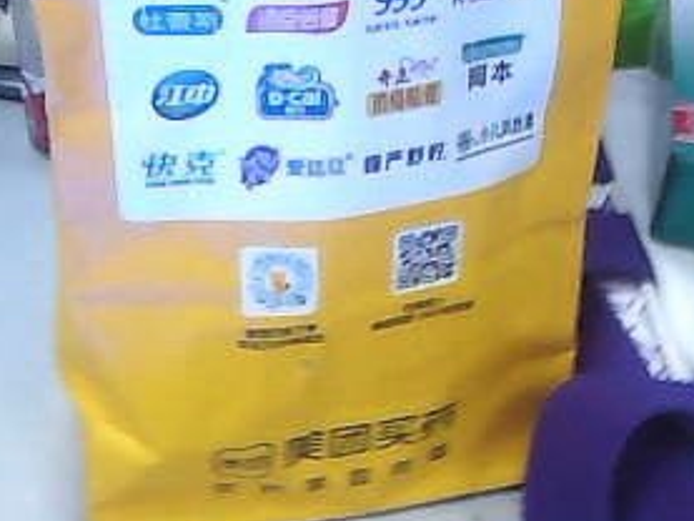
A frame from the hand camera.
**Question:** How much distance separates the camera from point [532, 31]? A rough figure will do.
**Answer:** 281 mm

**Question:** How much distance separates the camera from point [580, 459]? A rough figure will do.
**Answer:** 309 mm

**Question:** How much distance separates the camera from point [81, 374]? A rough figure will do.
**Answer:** 302 mm

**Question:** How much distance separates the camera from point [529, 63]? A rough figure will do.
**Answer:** 287 mm

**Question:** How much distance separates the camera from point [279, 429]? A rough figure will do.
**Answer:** 319 mm

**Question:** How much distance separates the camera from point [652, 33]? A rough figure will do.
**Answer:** 480 mm

